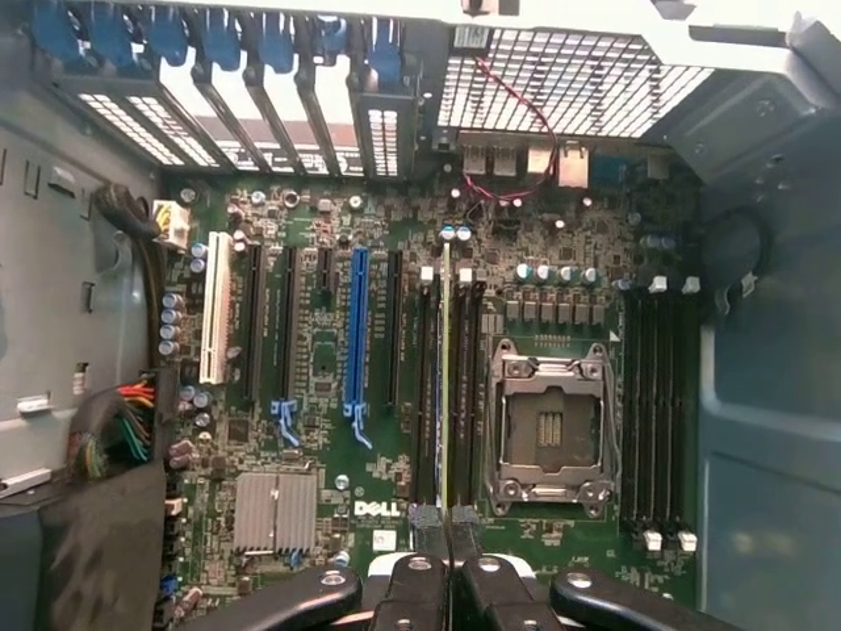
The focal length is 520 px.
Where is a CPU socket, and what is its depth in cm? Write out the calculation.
Location: (552, 421)
Edges: (550, 500), (552, 357)
Size in the image = √((552 - 550)² + (500 - 357)²) = 143 px
Real size ≈ 8.4 cm
Distance = focal length · real size / size in the image = 520 · 8.4 / 143 = 30.5 cm
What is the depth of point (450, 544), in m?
0.116
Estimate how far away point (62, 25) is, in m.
0.188
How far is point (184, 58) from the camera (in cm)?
19.8
